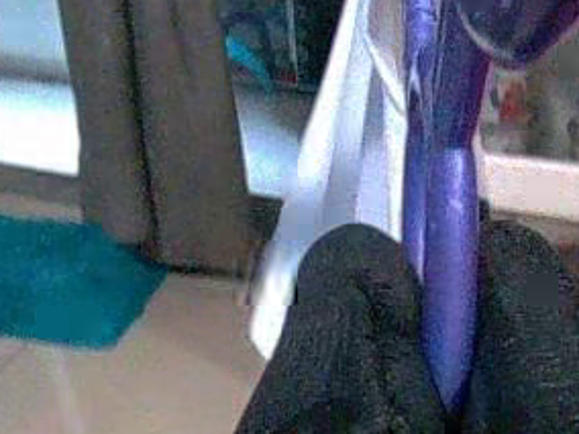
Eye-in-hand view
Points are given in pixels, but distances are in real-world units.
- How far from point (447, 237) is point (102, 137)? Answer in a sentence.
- The actual distance between point (102, 137) and point (447, 237) is close to 1265 mm.
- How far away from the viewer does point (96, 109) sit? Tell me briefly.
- From the lens, point (96, 109) is about 1283 mm away.
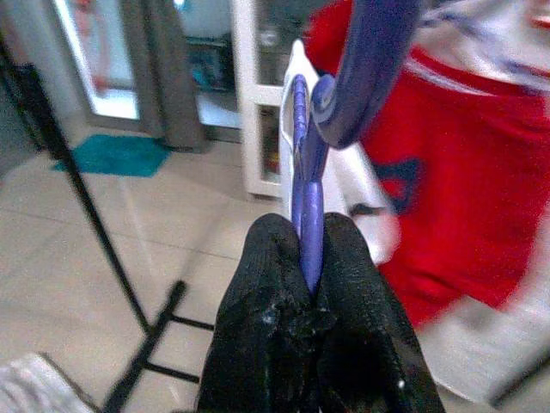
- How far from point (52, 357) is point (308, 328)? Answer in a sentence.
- The actual distance between point (308, 328) and point (52, 357) is close to 1120 mm.
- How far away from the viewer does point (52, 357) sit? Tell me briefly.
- From the lens, point (52, 357) is about 928 mm away.
